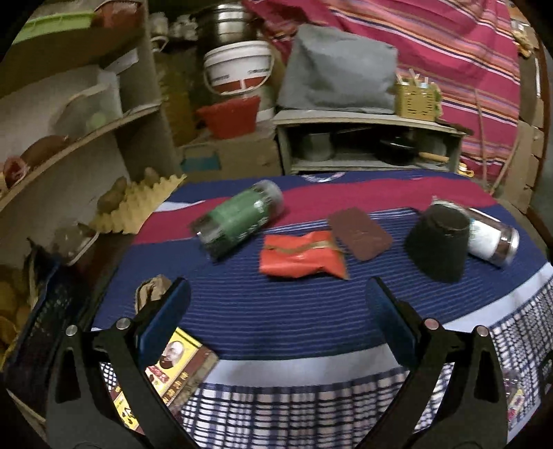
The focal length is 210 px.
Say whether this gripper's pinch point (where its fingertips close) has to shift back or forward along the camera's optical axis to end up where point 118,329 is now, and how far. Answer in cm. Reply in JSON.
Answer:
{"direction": "back", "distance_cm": 7.4}

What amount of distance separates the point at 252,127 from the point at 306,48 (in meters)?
0.381

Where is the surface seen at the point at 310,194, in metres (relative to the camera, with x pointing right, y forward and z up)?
(0.055, 0.347, 0.042)

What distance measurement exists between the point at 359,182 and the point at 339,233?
142 millimetres

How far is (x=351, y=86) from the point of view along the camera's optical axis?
63.5cm

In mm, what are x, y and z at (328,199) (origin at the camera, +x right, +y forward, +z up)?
(83, 332, 33)

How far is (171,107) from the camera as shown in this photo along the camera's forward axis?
637 millimetres

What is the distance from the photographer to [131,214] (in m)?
0.520

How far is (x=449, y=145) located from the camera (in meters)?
0.617

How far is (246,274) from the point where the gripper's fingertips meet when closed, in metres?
0.122

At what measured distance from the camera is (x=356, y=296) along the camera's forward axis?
0.647ft

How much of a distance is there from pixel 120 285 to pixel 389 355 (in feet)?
1.116

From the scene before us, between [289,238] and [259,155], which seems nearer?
[289,238]

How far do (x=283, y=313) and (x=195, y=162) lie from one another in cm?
62.3

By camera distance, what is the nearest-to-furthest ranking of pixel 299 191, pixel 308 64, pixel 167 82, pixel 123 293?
pixel 123 293 → pixel 299 191 → pixel 167 82 → pixel 308 64

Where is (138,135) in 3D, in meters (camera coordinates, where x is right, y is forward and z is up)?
(-0.487, 0.597, 0.298)

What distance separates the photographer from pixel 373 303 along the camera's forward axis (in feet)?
0.311

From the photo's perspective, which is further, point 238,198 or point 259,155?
point 259,155

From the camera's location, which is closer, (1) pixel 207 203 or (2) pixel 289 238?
(2) pixel 289 238

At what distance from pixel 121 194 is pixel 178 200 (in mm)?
402

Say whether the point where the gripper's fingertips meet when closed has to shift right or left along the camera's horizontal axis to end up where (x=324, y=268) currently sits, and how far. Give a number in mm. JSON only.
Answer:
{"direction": "right", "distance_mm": 49}

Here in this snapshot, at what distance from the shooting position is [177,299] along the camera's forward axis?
9.0 cm

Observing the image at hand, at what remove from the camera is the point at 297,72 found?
71.1cm

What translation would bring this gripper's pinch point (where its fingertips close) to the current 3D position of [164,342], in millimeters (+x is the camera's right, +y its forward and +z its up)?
(-49, -58, -19)

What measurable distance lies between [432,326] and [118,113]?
72.1 centimetres

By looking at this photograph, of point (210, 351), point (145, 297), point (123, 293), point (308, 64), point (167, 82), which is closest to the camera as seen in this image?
point (210, 351)

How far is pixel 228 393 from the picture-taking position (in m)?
0.133
